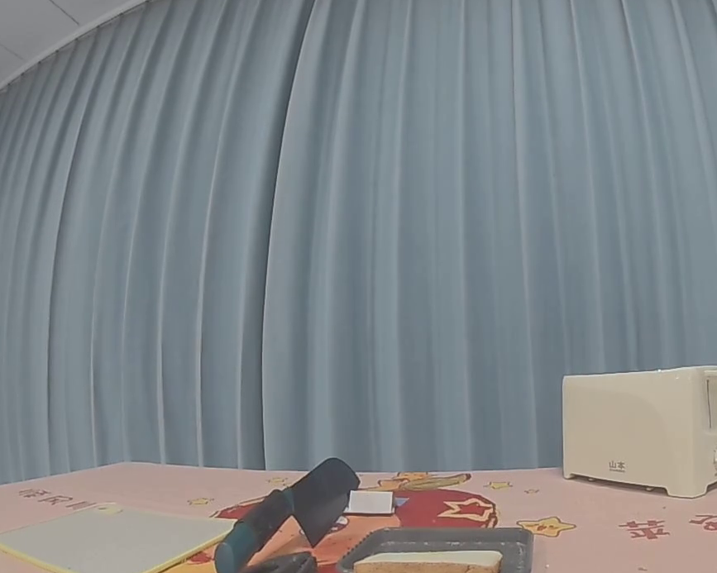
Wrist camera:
> Which of the spot at (474, 241) and the spot at (570, 551) is at the greater distance from the camera?
The spot at (474, 241).
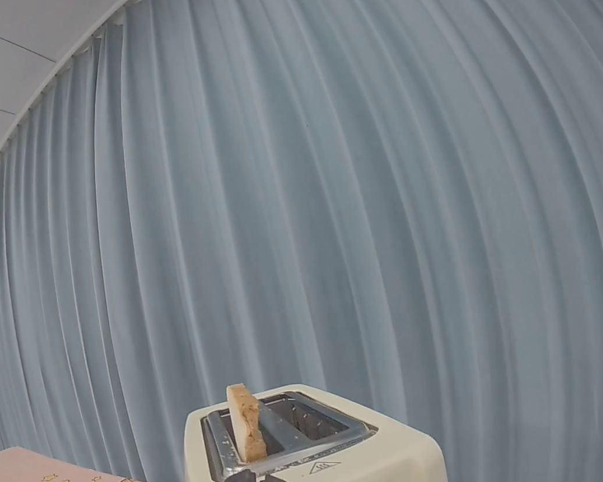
> Which of the spot at (196, 466) and the spot at (471, 236) is at the greater distance from the camera?
The spot at (471, 236).
